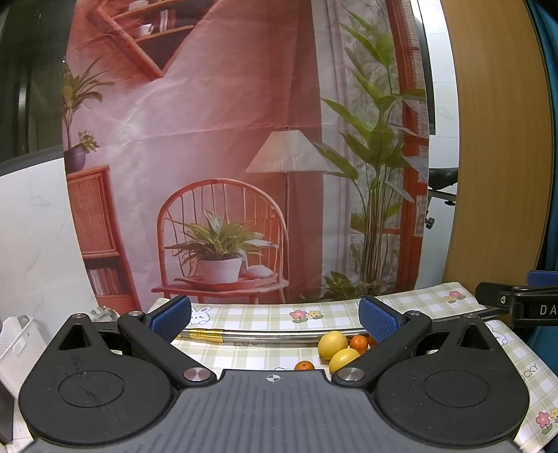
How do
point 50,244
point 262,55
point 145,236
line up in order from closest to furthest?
point 262,55
point 145,236
point 50,244

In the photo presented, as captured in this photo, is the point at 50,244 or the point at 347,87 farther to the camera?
the point at 50,244

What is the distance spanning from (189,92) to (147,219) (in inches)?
13.09

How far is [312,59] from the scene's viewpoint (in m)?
0.493

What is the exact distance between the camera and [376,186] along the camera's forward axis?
0.602m

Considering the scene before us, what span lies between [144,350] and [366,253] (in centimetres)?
65.8

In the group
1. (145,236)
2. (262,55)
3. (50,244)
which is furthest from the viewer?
(50,244)

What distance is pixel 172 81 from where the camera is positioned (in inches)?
19.69

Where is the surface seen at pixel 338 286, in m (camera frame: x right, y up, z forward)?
(0.177, -0.141, 0.695)

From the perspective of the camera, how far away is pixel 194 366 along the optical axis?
0.064 meters

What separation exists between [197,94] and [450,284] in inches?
33.12

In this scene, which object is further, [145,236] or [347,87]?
[145,236]

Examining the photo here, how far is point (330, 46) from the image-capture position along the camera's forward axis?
480 mm

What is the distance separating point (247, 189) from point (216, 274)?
23.8 cm

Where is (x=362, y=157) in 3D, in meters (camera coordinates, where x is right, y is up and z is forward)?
(0.210, 0.185, 0.578)

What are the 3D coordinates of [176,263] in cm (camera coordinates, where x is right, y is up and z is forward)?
(-26.0, -7.5, 66.2)

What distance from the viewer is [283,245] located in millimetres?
651

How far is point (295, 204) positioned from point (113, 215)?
1.597ft

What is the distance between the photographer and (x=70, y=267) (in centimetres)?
102.4

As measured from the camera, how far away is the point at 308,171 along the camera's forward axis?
0.588 m

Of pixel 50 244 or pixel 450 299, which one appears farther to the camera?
pixel 50 244

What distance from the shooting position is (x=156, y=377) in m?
0.055

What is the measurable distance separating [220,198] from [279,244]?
0.182 metres
